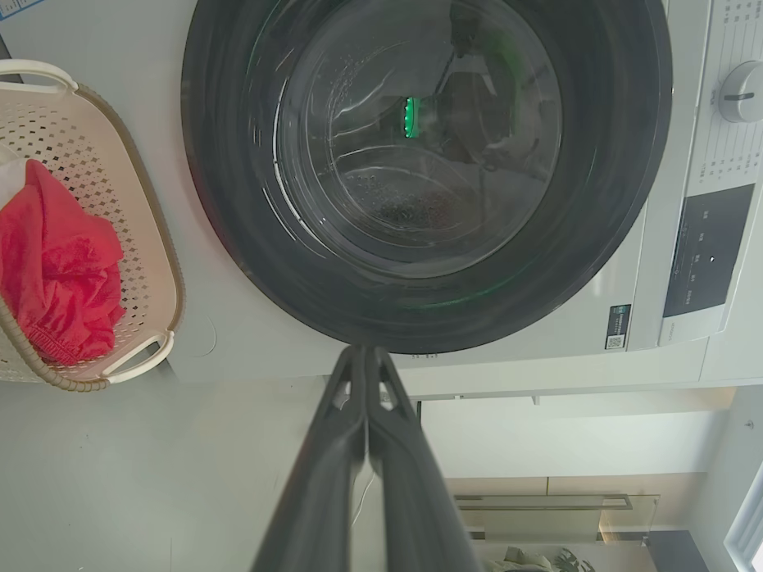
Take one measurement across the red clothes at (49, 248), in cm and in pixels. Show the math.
Physical span ~ 17.7 cm
Edge pixels: (17, 192), (109, 352)
Apparent span = sqrt((109 - 17)**2 + (352 - 192)**2) = 185 px
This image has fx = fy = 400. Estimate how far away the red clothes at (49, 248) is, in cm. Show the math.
Depth = focal length * physical span / apparent span = 400 * 17.7 / 185 = 38.3 cm
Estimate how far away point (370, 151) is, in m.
0.422
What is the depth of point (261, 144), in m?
0.389
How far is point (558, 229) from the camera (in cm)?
39.3
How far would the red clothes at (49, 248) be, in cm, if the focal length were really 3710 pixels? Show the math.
Depth = focal length * physical span / apparent span = 3710 * 17.7 / 185 = 355.0 cm
